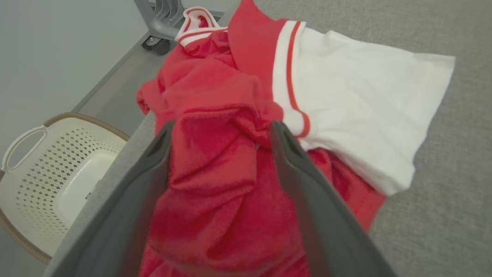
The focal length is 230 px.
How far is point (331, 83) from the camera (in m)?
0.148
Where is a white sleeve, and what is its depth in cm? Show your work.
Pixel: (370, 86)
Opposite edges: (296, 99), (428, 127)
Size in pixels = sqrt((428 - 296)**2 + (127 - 99)**2) = 135 px
Real size ~ 8.3 cm
Distance = focal length * real size / size in pixels = 230 * 8.3 / 135 = 14.1 cm
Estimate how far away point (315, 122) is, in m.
0.116
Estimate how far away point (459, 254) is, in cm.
9.9
